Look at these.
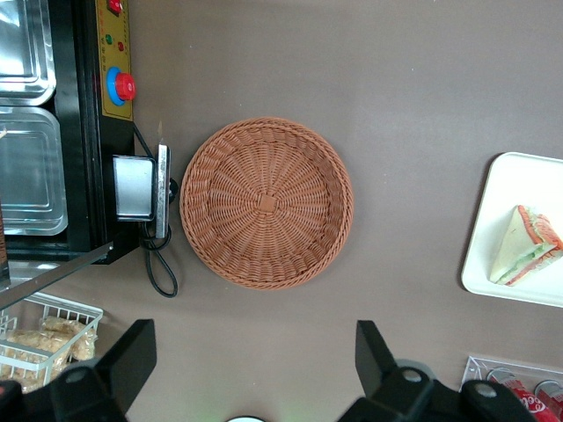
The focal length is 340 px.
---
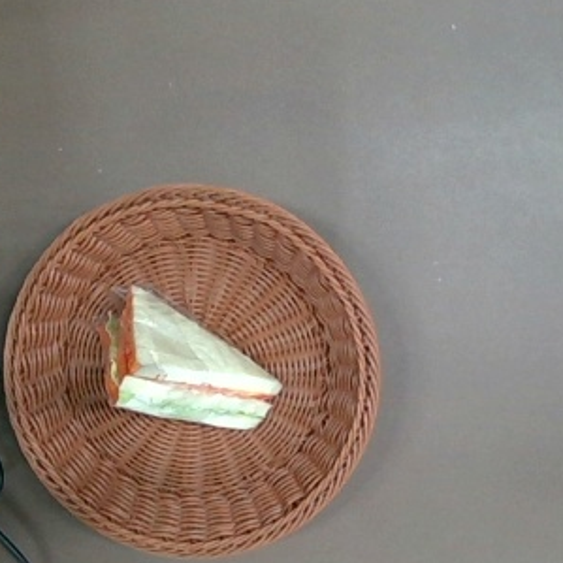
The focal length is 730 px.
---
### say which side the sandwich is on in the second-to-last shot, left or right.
right

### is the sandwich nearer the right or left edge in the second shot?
left

